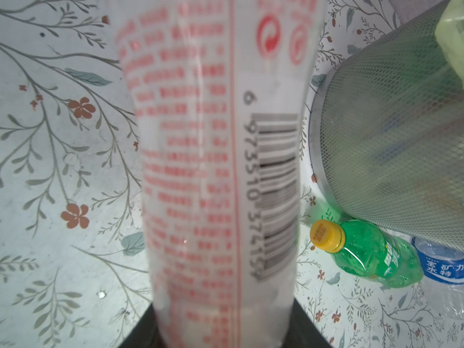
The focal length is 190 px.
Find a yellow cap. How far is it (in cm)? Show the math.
Position in the image: (328, 238)
Edges: (322, 249), (333, 222)
Size in the image = √((333 − 322)² + (249 − 222)²) = 29 px
Physical size ≈ 2.8 cm
Depth = focal length × physical size / size in the image = 190 × 2.8 / 29 = 18.3 cm
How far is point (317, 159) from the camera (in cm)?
22.8
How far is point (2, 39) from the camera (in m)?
0.130
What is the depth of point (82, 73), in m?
0.147
